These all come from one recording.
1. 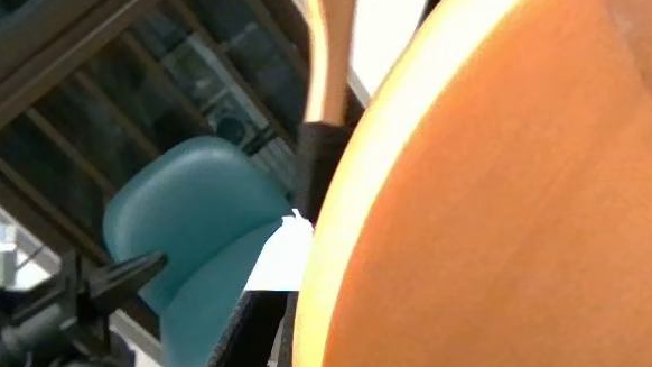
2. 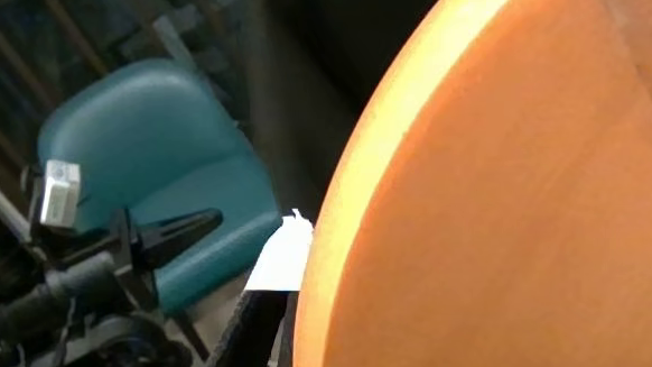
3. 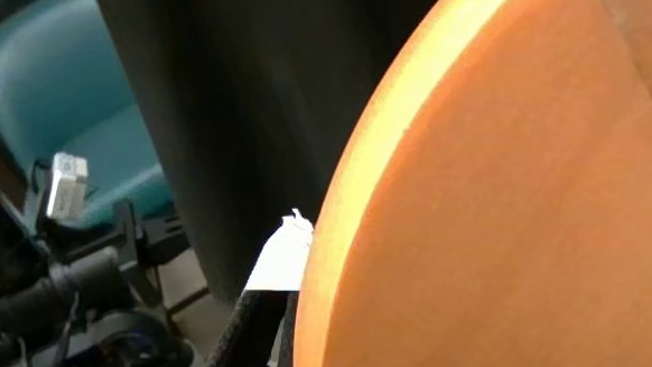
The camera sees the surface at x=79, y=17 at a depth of one hundred forty-four centimetres.
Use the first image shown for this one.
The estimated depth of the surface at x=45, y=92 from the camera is one hundred sixty centimetres.
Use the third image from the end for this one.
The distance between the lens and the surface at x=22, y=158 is one hundred sixty-four centimetres.
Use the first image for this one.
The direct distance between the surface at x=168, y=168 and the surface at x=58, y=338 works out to one hundred two centimetres.
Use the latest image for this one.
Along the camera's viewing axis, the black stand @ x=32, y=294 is sixty-one centimetres out.
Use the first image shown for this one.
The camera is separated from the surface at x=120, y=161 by one hundred seventy-one centimetres.
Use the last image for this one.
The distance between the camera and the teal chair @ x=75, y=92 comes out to one hundred forty-five centimetres.
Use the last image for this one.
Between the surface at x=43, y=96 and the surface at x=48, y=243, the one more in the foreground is the surface at x=48, y=243.
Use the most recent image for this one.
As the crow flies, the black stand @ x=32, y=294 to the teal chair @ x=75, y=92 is ninety-two centimetres.
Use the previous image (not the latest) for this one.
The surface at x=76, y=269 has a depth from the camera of sixty-one centimetres.
